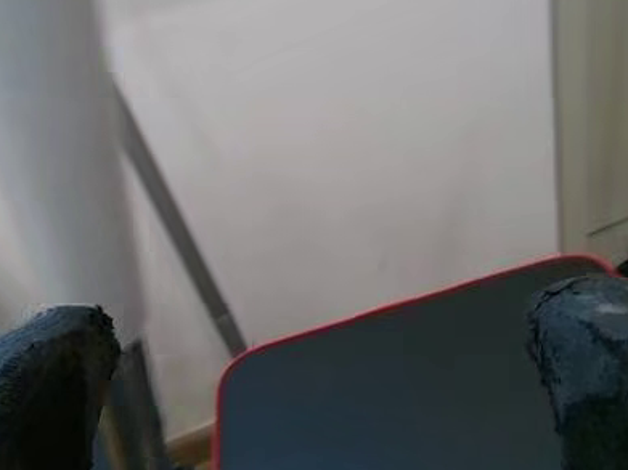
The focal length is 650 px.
Prompt: What's the camera's distance to point 249,210 (millimetres)?
Response: 740

Prompt: Estimate how far point 248,10 lies from point 249,210 in the physical scene. Use millimetres.
Response: 223

Prompt: Camera-to-point 20,368 range (millimetres)?
Response: 72

Prompt: Under 1000 mm from the camera, point 248,10?
Response: yes

Prompt: Need depth of point 436,145 from the camera. Use millimetres.
Response: 768

Prompt: Guess how far point 421,230 is from the lens. Use millimetres.
Response: 822

